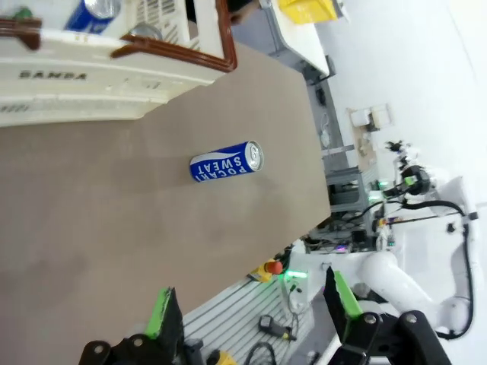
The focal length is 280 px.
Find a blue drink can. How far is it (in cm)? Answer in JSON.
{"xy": [240, 159], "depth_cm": 43.3}
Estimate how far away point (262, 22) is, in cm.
105.0
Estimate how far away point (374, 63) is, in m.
3.51
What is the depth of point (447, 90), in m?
2.92
